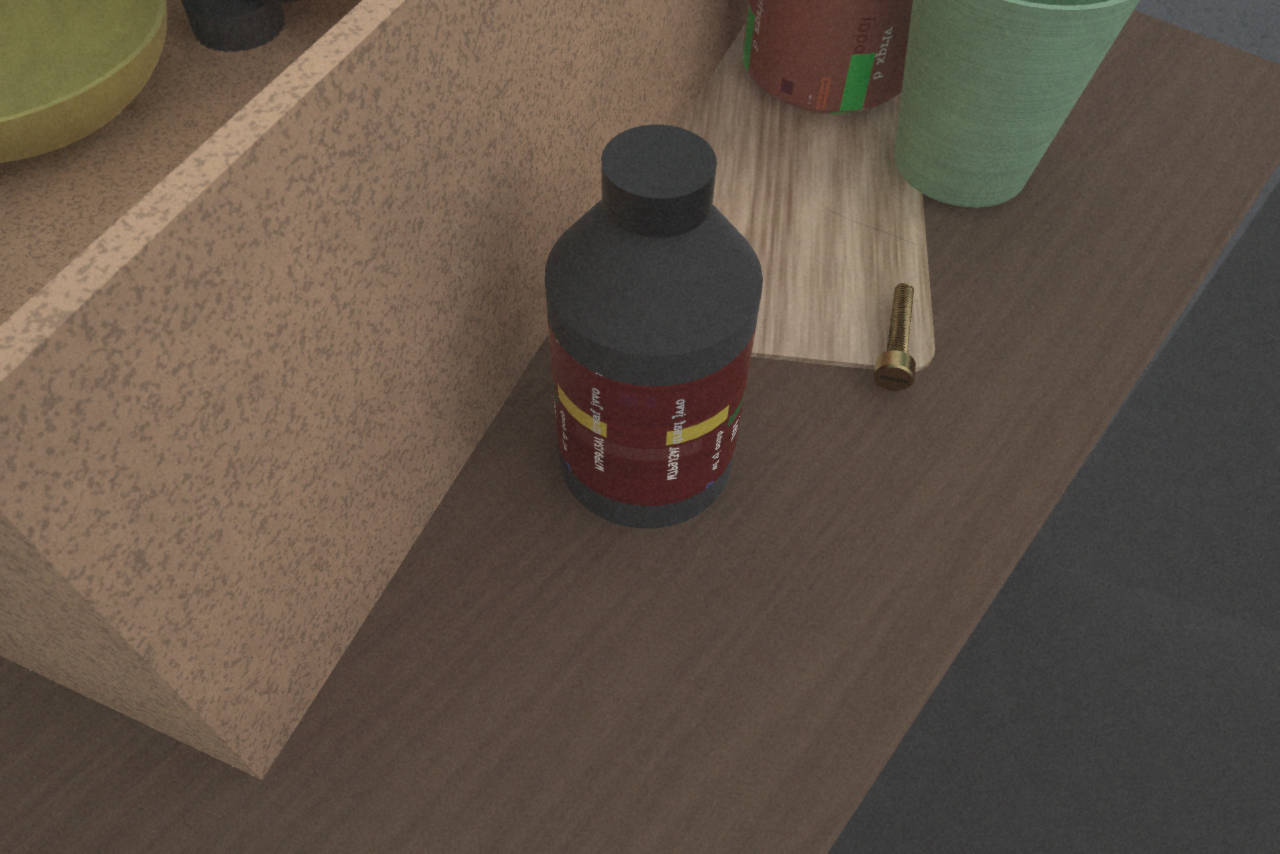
How far into the scene is the cap at pixel (x=233, y=23), counting from the camera in millimeters?
It's 486 mm away.
How far does the camera sit from the spot at (x=15, y=547) in millimeters?
That's 179 mm.
Okay, the bottle at pixel (x=651, y=333) versus the bolt at pixel (x=896, y=359): which one's closer to the camera?
The bottle.
Depth estimate for the spot at (x=688, y=34), please. Give it in millimeters.
Roughly 436 mm from the viewpoint.
